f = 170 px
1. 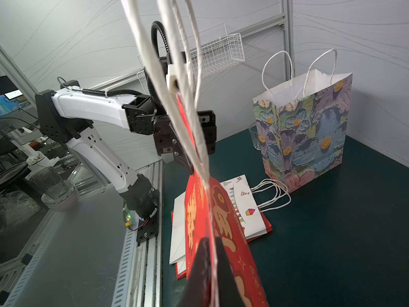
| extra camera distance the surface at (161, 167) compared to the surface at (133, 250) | 31 cm. |
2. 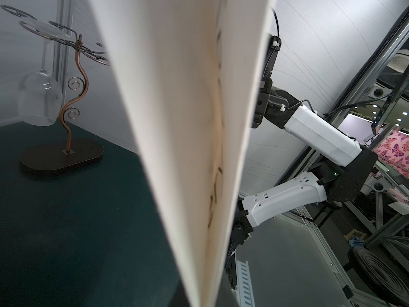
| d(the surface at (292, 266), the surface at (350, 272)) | 86 cm. |
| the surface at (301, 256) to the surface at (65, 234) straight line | 75 cm. |
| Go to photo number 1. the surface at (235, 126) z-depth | 88 cm. |
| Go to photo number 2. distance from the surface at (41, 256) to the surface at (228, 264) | 42 cm. |
